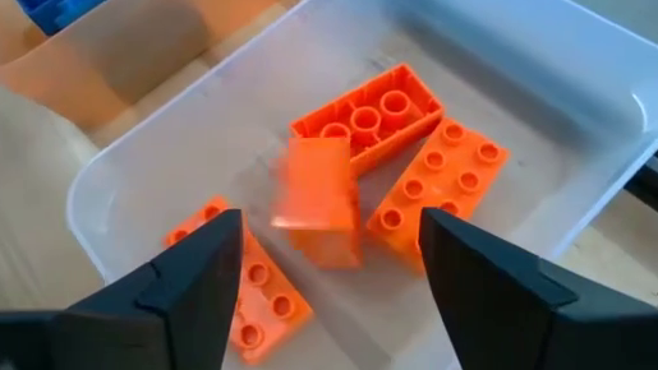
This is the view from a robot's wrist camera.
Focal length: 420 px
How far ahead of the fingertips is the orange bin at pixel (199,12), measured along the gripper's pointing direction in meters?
0.138
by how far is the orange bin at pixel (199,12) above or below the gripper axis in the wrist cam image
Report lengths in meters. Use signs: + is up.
0.049
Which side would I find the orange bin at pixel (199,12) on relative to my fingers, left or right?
left
